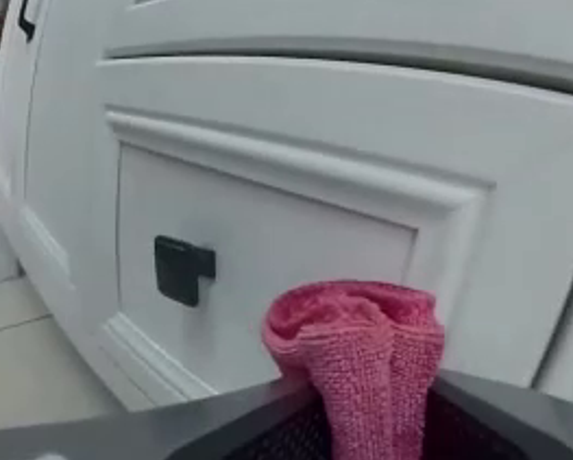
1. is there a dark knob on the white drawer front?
Yes, there's a dark square knob on it.
2. How far is the cloth located at x=354, y=393 from point x=386, y=304 in mm?
Roughly 28 mm in a straight line.
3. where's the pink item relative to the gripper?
The pink cloth is held between the gripper's jaws.
4. I'm checking: point x=347, y=243 further than 200 mm from the camera? Reply YES or NO.
NO
5. Can you tell how far the cloth located at x=354, y=393 is from the camera in mm?
About 84 mm.
6. Which has the larger distance to the camera, point x=232, y=240 or point x=338, y=83?
Point x=232, y=240, I'd say.
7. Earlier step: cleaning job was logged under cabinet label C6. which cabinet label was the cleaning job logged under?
It was logged under C6.
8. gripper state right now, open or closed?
Closed on something
